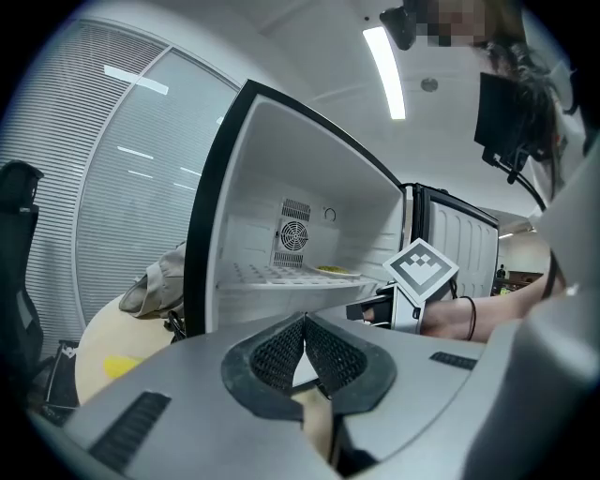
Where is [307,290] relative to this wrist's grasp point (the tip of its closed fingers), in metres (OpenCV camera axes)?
(0.013, 0.100, 0.317)

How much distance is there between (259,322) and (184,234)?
1.15 m

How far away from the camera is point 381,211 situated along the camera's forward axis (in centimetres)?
35.0

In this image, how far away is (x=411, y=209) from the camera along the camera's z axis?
312 millimetres

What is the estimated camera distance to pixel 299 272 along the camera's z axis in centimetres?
33.9

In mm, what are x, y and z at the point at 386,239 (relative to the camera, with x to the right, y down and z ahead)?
(219, -4, 332)

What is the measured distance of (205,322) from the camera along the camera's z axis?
4.62 inches

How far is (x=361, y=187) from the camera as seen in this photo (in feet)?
1.05

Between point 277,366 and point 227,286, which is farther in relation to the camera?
point 227,286

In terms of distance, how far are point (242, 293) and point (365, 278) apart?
12.56 inches

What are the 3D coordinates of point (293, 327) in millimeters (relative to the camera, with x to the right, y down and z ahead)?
(-5, 60, 89)

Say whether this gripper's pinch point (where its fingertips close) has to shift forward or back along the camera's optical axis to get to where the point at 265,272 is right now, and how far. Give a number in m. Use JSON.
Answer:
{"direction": "forward", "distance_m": 0.174}

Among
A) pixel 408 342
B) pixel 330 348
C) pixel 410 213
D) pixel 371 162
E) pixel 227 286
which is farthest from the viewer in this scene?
pixel 410 213

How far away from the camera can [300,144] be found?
0.20 metres

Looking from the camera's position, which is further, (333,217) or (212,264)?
(333,217)

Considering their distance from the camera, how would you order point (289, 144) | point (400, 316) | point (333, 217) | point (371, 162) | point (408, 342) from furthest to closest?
point (333, 217)
point (371, 162)
point (289, 144)
point (400, 316)
point (408, 342)

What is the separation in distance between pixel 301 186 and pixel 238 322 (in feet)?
1.29

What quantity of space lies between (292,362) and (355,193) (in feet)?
1.27

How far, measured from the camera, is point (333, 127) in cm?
18.1

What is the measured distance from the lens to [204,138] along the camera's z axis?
849mm

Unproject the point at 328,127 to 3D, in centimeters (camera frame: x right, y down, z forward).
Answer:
(4.1, -17.0, 17.7)

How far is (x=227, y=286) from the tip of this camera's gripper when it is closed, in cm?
11.3

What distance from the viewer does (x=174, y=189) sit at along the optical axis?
777 millimetres

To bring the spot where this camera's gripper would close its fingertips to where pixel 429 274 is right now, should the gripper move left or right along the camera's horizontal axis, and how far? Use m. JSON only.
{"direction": "right", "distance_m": 0.130}

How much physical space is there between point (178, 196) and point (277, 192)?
95.4 centimetres

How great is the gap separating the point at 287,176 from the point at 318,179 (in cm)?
7.3

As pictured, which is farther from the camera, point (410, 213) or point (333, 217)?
point (333, 217)
